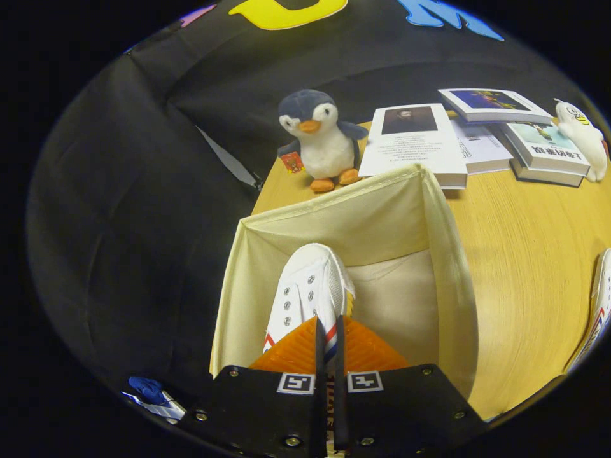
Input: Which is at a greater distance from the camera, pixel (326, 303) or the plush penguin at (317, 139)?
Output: plush penguin at (317, 139)
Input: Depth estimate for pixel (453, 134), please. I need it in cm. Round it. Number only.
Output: 26
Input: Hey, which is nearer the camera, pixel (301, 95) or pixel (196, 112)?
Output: pixel (301, 95)
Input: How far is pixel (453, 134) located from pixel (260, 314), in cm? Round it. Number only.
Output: 42
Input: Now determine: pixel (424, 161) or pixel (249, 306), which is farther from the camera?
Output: pixel (424, 161)
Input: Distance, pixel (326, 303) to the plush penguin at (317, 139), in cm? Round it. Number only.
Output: 33
